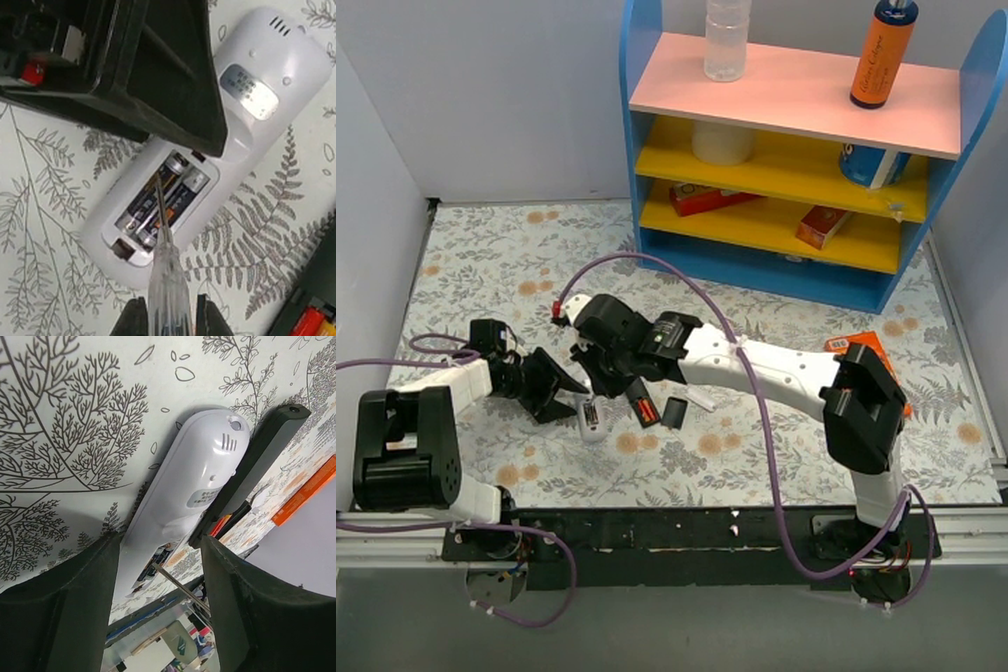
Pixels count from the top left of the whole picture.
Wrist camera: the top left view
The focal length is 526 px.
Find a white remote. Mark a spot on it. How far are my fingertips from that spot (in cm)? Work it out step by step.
Where the fingertips would meet: pixel (177, 312), depth ≈ 14.9 cm
White remote: pixel (255, 93), depth ≈ 22.5 cm
Forward = object depth − fingertip depth = 22.5 − 14.9 = 7.6 cm
Right of the fingertips ≈ 3.3 cm
Down from the fingertips ≈ -8.4 cm
Total distance = √(forward² + right² + down²) = √(7.6² + 3.3² + (-8.4)²) = 11.8 cm
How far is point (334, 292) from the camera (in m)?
0.245
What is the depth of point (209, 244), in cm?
26.2
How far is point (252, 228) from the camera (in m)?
0.257
